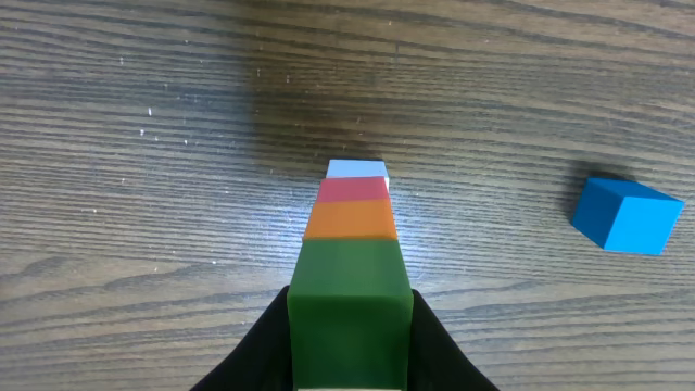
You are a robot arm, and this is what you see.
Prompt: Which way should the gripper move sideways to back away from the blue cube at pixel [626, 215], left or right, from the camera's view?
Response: Left.

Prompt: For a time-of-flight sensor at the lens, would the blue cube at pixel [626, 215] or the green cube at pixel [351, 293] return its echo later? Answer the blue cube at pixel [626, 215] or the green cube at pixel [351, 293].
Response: The blue cube.

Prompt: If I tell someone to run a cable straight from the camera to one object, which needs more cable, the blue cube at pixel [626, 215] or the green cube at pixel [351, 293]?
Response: The blue cube.

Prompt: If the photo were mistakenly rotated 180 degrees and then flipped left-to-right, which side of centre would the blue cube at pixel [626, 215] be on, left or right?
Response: Right.

